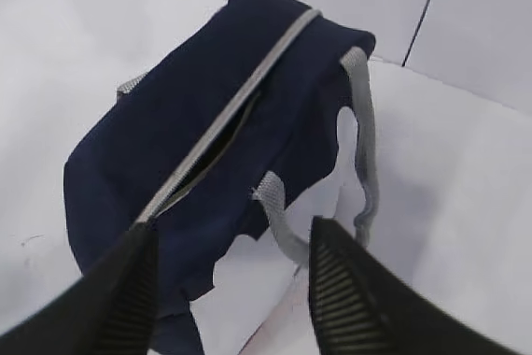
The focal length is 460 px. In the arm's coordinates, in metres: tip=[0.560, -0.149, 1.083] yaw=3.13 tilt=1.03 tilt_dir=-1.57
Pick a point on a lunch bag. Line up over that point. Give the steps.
Lunch bag: at (214, 115)
Where the gripper would land: below the image
Error right in the image ≈ -0.007 m
Error up in the image ≈ 0.100 m
Image right, in the arm's axes = (cos(yaw), sin(yaw)) = (cos(3.13), sin(3.13)) = (-1.000, 0.012)
Image up, in the arm's axes = (-sin(yaw), cos(yaw)) = (-0.012, -1.000)
Move = error right × image right + error up × image up = -0.007 × (-1.000, 0.012) + 0.100 × (-0.012, -1.000) = (0.006, -0.100) m
Target = tip + move = (0.560, -0.149) + (0.006, -0.100) = (0.566, -0.249) m
Length of the move = √(0.006² + (-0.100)²) = 0.100 m
Lined up already (within 0.02 m)? 0.100 ≥ 0.02, so no
